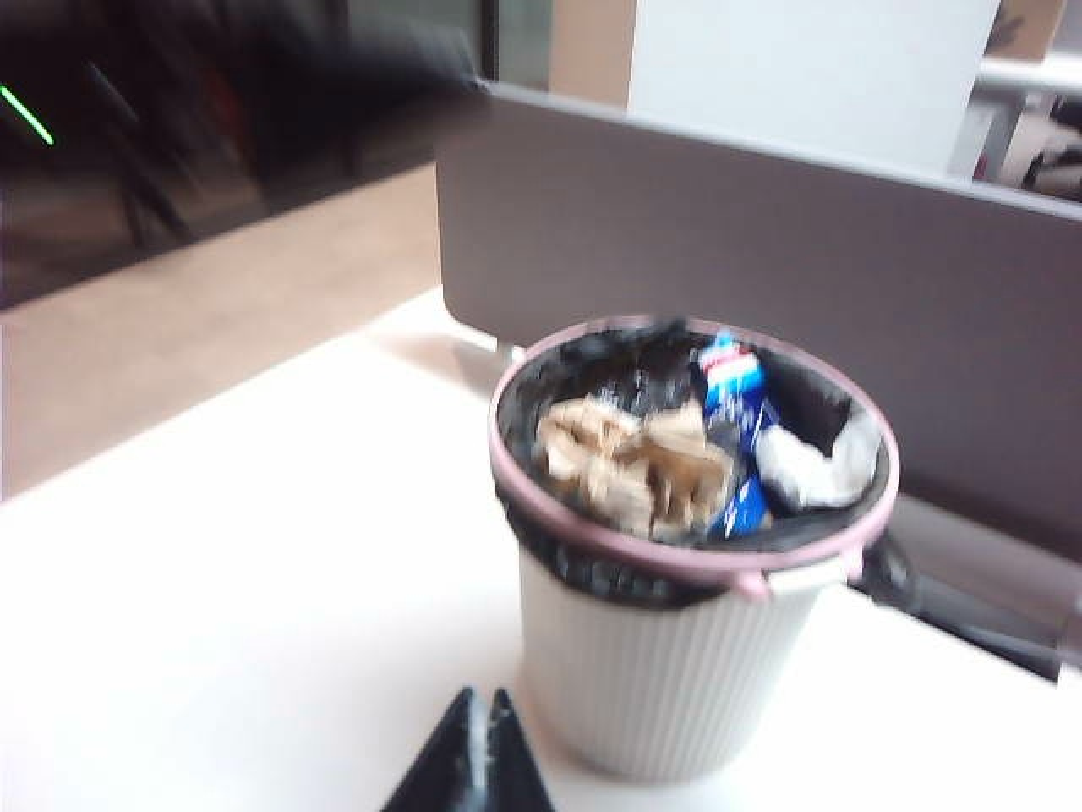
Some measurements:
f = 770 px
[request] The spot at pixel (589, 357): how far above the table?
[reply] It's 250 mm up.
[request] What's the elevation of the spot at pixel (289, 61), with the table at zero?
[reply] Its height is 482 mm.
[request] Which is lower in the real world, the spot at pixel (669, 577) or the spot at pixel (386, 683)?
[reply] The spot at pixel (386, 683) is lower.
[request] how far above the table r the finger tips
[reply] The drop is 450 mm.
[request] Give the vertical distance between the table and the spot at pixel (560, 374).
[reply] It's 247 mm up.
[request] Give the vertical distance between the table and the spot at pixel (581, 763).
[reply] Its height is 0 mm.
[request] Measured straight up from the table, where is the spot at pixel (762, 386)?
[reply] It's 243 mm up.
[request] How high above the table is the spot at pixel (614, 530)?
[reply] Its height is 258 mm.
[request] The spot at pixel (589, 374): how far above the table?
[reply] It's 241 mm up.
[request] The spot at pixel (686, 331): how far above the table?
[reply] Its height is 257 mm.
